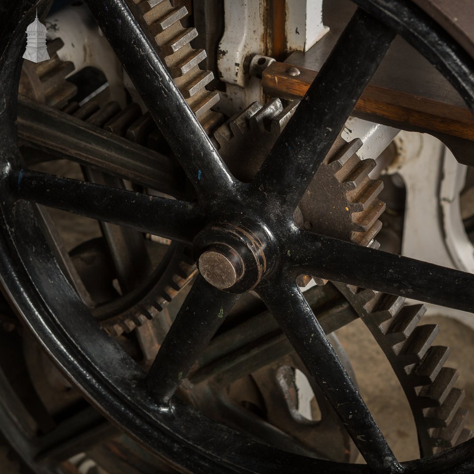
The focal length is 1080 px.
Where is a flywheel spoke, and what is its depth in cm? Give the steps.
Pixel: (323, 110)
Edges: (273, 198), (377, 21)
Span in pixels = √((377 - 273)² + (198 - 21)²) = 205 px
Physical span ≈ 16.9 cm
Distance = focal length · physical span / span in pixels = 1080 · 16.9 / 205 = 89.0 cm
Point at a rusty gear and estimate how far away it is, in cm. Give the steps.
Pixel: (327, 184)
Edges: (228, 121), (380, 223)
Span in pixels = √((380 - 228)² + (223 - 121)²) = 183 px
Physical span ≈ 17.2 cm
Distance = focal length · physical span / span in pixels = 1080 · 17.2 / 183 = 101.5 cm
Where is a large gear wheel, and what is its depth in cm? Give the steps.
Pixel: (232, 153)
Edges: (93, 102), (468, 432)
Span in pixels = √((468 - 93)² + (432 - 102)²) = 500 px
Physical span ≈ 51.9 cm
Distance = focal length · physical span / span in pixels = 1080 · 51.9 / 500 = 112.1 cm
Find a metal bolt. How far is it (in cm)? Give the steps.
Pixel: (221, 267)
Edges: (199, 259), (242, 274)
Span in pixels = √((242 - 199)² + (274 - 259)²) = 46 px
Physical span ≈ 4.1 cm
Distance = focal length · physical span / span in pixels = 1080 · 4.1 / 46 = 96.3 cm
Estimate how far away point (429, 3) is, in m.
0.81
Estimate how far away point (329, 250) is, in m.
0.95
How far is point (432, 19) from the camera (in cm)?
81.9
